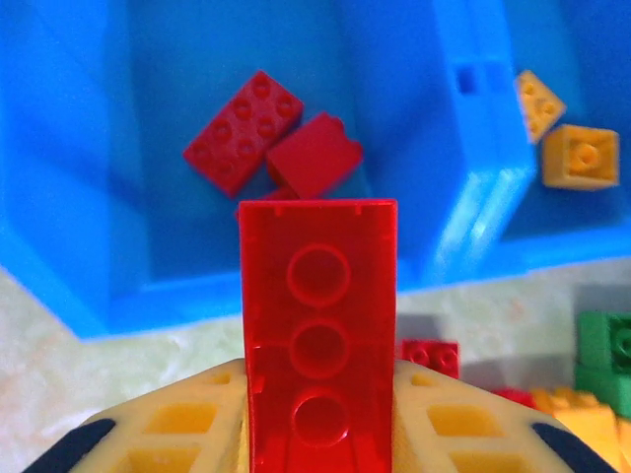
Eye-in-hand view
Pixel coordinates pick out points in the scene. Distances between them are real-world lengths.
The estimated distance from point column 296, row 183 to point column 613, row 352 is 20 cm.
Taking depth into account, point column 255, row 449 and the long red lego at column 317, row 325 are 3 cm apart.
The real-world distance between point column 304, row 225 and point column 42, row 136 is approximately 11 cm.
Measured from the camera, the long red lego at column 317, row 325 is 8 cm away.
Point column 613, row 352 is at a depth of 21 cm.
The distance from the camera to point column 596, row 66 is 24 cm.
Between point column 304, row 225 and point column 190, row 259, the object deeper in the scene is point column 190, row 259.
